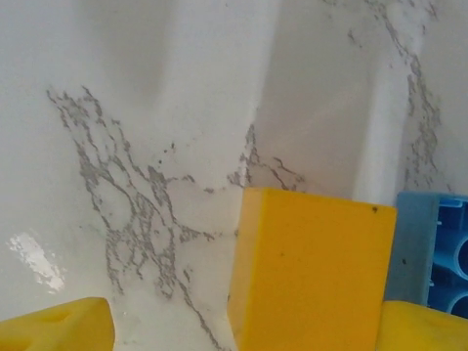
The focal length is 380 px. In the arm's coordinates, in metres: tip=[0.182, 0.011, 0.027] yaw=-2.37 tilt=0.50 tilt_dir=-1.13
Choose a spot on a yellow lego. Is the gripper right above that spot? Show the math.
Yellow lego: at (311, 275)
Going straight down, the gripper lands at: (244, 320)
Offset right in the picture ≈ 0.014 m
Offset up in the picture ≈ 0.013 m
Picture right, in the arm's axes = (cos(yaw), sin(yaw)) = (cos(-2.37), sin(-2.37)) = (-0.717, -0.697)
Picture up, in the arm's axes = (-sin(yaw), cos(yaw)) = (0.697, -0.717)
Move = offset right × picture right + offset up × picture up = 0.014 × (-0.717, -0.697) + 0.013 × (0.697, -0.717) = (-0.001, -0.019) m
New position = tip + move = (0.182, 0.011) + (-0.001, -0.019) = (0.181, -0.008) m
Distance to move = √((-0.001)² + (-0.019)²) = 0.019 m
Lined up (within 0.02 m)? 0.019 < 0.02, so yes
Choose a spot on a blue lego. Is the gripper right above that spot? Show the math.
Blue lego: at (462, 261)
Going straight down, the gripper lands at: (244, 320)
Offset right in the picture ≈ 0.063 m
Offset up in the picture ≈ 0.013 m
Picture right, in the arm's axes = (cos(yaw), sin(yaw)) = (cos(-2.37), sin(-2.37)) = (-0.717, -0.697)
Picture up, in the arm's axes = (-sin(yaw), cos(yaw)) = (0.697, -0.717)
Move = offset right × picture right + offset up × picture up = 0.063 × (-0.717, -0.697) + 0.013 × (0.697, -0.717) = (-0.036, -0.053) m
New position = tip + move = (0.182, 0.011) + (-0.036, -0.053) = (0.146, -0.042) m
Distance to move = √((-0.036)² + (-0.053)²) = 0.064 m
Lined up (within 0.02 m)? 0.064 ≥ 0.02, so no
